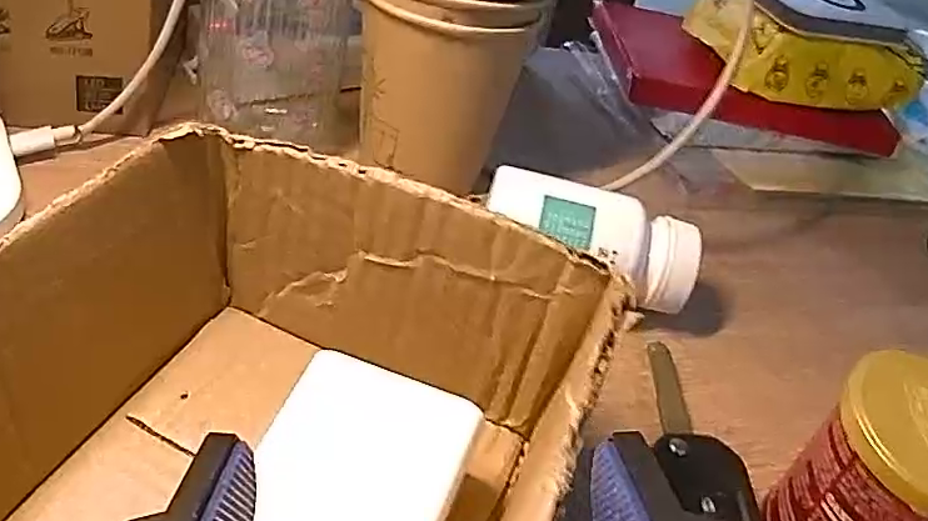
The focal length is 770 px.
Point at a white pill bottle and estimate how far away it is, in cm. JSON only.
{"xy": [659, 254], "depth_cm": 25.8}
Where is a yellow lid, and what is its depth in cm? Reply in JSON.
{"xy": [923, 429], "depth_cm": 16.4}
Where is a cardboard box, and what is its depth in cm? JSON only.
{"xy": [34, 406], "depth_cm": 17.4}
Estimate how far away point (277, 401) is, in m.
0.213
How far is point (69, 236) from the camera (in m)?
0.174
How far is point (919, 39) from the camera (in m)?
0.487
